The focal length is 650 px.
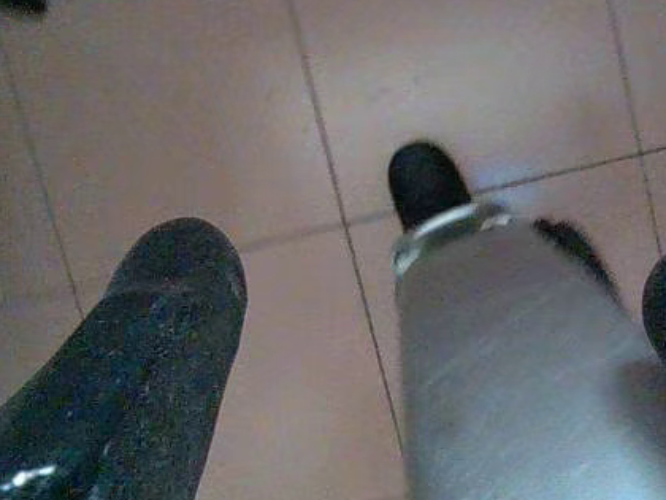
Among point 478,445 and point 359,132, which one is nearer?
point 478,445

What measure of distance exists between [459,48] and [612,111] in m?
0.159

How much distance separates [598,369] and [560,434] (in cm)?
1.8

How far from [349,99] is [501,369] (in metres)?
0.523

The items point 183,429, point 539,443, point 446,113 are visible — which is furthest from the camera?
point 446,113

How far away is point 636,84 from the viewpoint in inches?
22.27

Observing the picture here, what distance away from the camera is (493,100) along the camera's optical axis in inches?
23.48

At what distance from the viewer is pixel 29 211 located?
70.9 centimetres

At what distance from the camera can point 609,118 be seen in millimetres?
579

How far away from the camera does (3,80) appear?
2.241 feet

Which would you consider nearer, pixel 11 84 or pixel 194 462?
pixel 194 462

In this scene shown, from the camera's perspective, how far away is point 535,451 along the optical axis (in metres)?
0.107

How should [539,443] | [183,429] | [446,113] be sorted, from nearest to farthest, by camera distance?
[183,429]
[539,443]
[446,113]

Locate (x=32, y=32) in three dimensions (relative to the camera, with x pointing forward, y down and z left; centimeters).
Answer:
(66.8, -21.8, 29.8)

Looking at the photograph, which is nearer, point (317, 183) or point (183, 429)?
point (183, 429)

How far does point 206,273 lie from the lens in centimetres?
8.8

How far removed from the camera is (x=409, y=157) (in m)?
0.607

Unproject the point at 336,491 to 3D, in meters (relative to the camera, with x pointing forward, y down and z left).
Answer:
(0.705, 0.262, -0.006)

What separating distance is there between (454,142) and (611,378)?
0.518 m

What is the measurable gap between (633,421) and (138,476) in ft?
0.258

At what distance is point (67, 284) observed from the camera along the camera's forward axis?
717 millimetres

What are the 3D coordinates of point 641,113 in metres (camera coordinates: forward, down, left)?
(0.569, -0.129, -0.291)

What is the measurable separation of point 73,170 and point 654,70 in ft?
1.926
